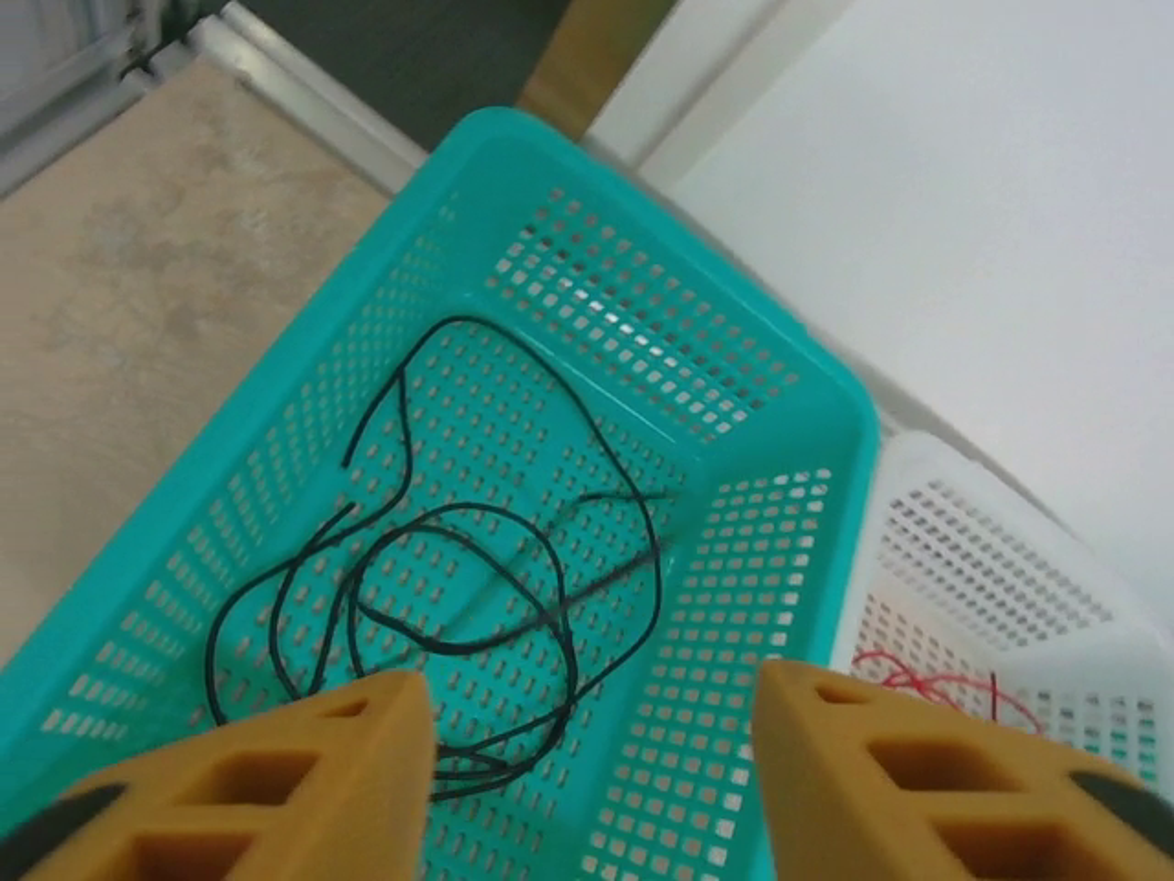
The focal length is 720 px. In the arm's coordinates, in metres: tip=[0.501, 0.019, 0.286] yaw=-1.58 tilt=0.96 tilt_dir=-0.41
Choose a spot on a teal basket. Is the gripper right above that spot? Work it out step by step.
Teal basket: pixel (730, 417)
Where the gripper would land: (290, 720)
Offset right in the image ≈ 0.212 m
Offset up in the image ≈ 0.168 m
Image right, in the arm's axes = (cos(yaw), sin(yaw)) = (cos(-1.58), sin(-1.58)) = (-0.009, -1.000)
Image up, in the arm's axes = (-sin(yaw), cos(yaw)) = (1.000, -0.009)
Move = offset right × image right + offset up × image up = 0.212 × (-0.009, -1.000) + 0.168 × (1.000, -0.009) = (0.166, -0.214) m
Target = tip + move = (0.501, 0.019) + (0.166, -0.214) = (0.667, -0.195) m
Distance to move = √(0.166² + (-0.214)²) = 0.271 m
Lined up (within 0.02 m)? 0.271 ≥ 0.02, so no
